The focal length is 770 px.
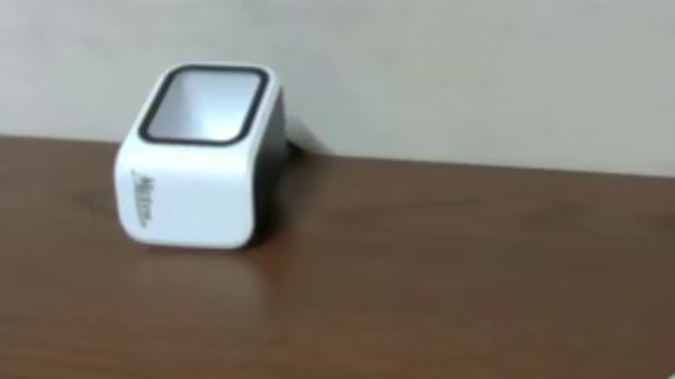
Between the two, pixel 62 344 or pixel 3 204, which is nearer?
pixel 62 344

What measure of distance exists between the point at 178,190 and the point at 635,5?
329 millimetres

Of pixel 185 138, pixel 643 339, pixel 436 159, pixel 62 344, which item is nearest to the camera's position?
pixel 643 339

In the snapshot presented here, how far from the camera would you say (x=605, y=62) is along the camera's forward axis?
0.54 meters

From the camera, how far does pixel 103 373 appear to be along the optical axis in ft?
1.31

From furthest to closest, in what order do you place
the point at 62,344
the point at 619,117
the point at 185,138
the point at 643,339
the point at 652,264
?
the point at 619,117
the point at 185,138
the point at 652,264
the point at 62,344
the point at 643,339

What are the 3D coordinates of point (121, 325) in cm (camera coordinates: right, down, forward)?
(-11.5, 7.5, 43.6)

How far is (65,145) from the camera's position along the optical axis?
0.68 metres

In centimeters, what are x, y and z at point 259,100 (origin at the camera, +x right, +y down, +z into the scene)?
(-4.8, -5.6, 51.6)

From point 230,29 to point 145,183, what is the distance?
6.77 inches

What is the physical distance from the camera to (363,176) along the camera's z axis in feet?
1.97

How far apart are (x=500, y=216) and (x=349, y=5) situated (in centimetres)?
18.9

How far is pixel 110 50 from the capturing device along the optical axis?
0.65 meters

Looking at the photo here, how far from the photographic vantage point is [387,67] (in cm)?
59.0

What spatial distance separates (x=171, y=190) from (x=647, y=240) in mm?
306

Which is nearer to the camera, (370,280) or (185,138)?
(370,280)

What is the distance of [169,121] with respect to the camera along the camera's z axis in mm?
513

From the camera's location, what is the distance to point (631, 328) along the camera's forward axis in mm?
402

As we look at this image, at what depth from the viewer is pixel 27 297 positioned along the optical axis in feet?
1.53

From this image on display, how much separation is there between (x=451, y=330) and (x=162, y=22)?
0.35 meters

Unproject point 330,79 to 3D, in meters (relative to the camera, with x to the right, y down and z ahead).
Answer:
(-0.003, -0.083, 0.606)

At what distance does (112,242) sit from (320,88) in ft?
0.64

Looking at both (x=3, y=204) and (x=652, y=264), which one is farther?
(x=3, y=204)
